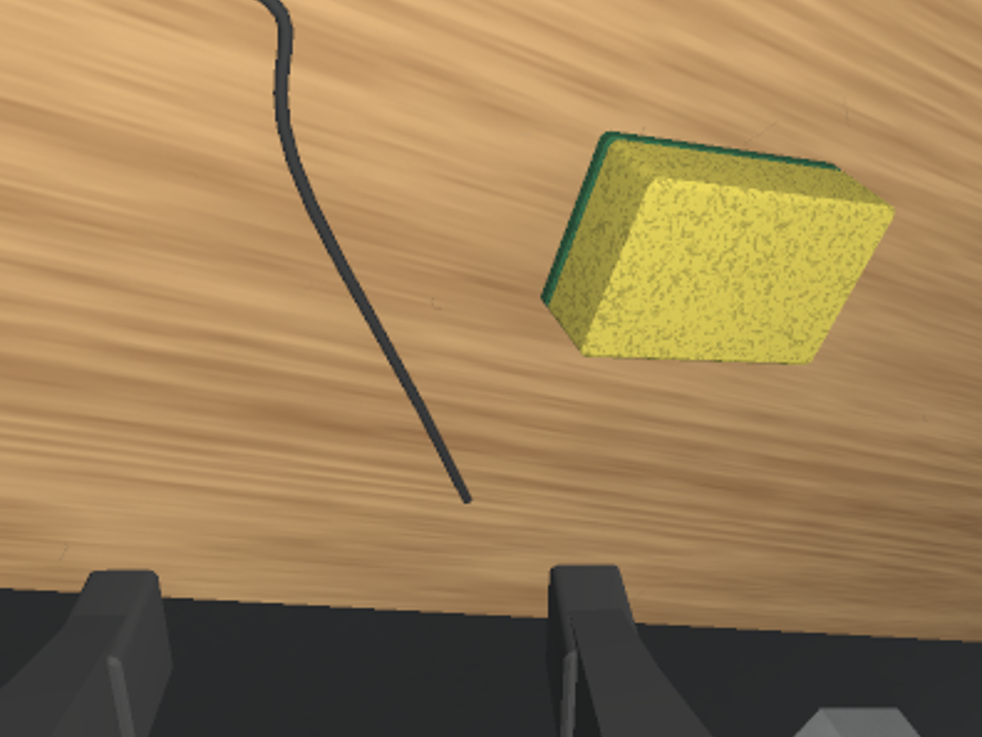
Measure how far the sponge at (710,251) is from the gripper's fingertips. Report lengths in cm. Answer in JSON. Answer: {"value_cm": 24.6}
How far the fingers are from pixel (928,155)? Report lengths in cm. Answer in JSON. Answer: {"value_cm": 35.2}
